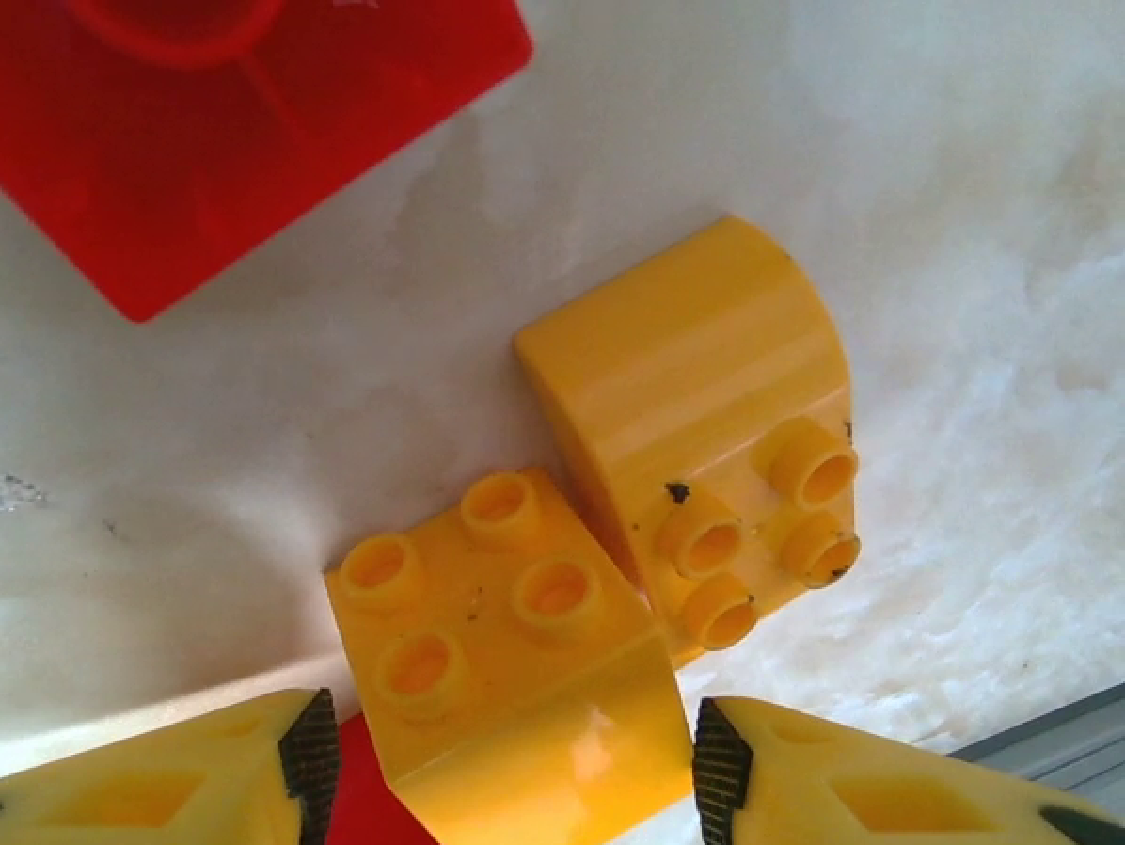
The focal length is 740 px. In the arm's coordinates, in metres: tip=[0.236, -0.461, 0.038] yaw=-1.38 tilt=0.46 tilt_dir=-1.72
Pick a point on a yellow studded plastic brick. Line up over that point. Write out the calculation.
Yellow studded plastic brick: at (503, 676)
Spot straight below the gripper: (516, 728)
Gap right in the image ≈ -0.004 m
Gap up in the image ≈ 0.019 m
Image right, in the arm's axes = (cos(yaw), sin(yaw)) = (cos(-1.38), sin(-1.38)) = (0.190, -0.982)
Image up, in the arm's axes = (-sin(yaw), cos(yaw)) = (0.982, 0.190)
Move = gap right × image right + gap up × image up = -0.004 × (0.190, -0.982) + 0.019 × (0.982, 0.190) = (0.018, 0.008) m
Target = tip + move = (0.236, -0.461) + (0.018, 0.008) = (0.254, -0.453) m
Length of the move = √(0.018² + 0.008²) = 0.01970 m
Lined up already (within 0.02 m)? 0.01970 < 0.02, so yes
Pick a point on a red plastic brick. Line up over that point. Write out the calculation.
Red plastic brick: at (204, 130)
Spot straight below the gripper: (516, 728)
Gap right in the image ≈ -0.021 m
Gap up in the image ≈ 0.073 m
Image right, in the arm's axes = (cos(yaw), sin(yaw)) = (cos(-1.38), sin(-1.38)) = (0.190, -0.982)
Image up, in the arm's axes = (-sin(yaw), cos(yaw)) = (0.982, 0.190)
Move = gap right × image right + gap up × image up = -0.021 × (0.190, -0.982) + 0.073 × (0.982, 0.190) = (0.068, 0.034) m
Target = tip + move = (0.236, -0.461) + (0.068, 0.034) = (0.304, -0.427) m
Length of the move = √(0.068² + 0.034²) = 0.076 m
Lined up already (within 0.02 m)? 0.076 ≥ 0.02, so no
